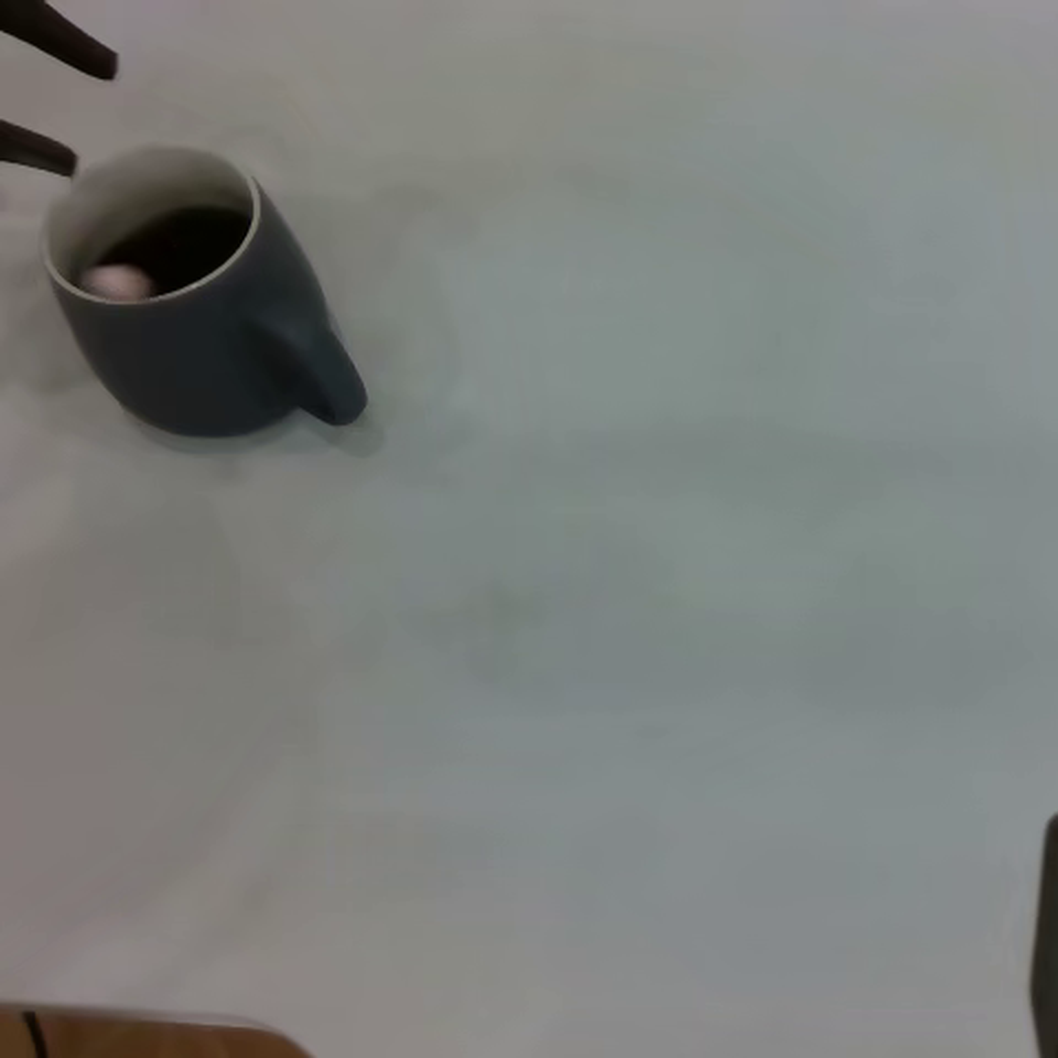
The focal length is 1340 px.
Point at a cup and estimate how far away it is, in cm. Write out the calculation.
Location: (212, 358)
Edges: (127, 155), (250, 431)
Apparent size = sqrt((250 - 127)^2 + (431 - 155)^2) = 302 px
True size: about 11.6 cm
Depth = focal length * true size / apparent size = 1340 * 11.6 / 302 = 51.5 cm
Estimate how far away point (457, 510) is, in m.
0.550
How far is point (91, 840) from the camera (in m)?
0.482
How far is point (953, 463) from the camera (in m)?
0.560
